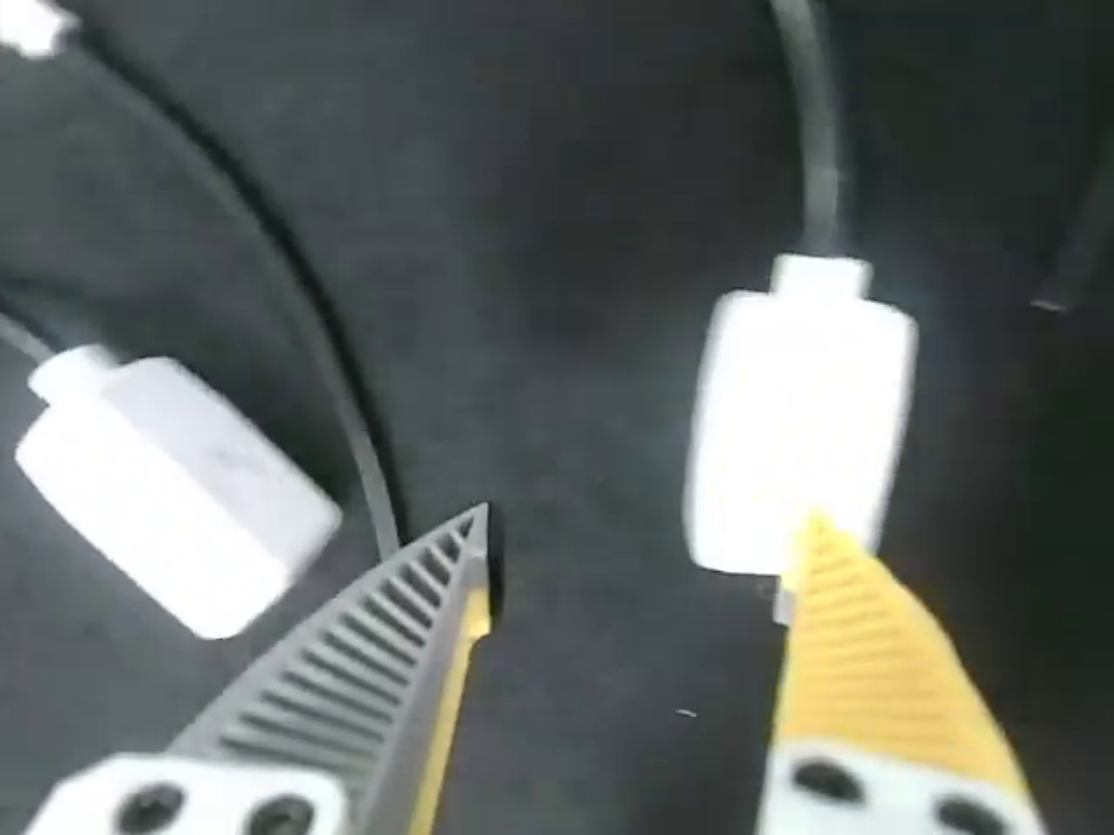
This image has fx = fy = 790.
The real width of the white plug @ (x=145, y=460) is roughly 3.3 centimeters.
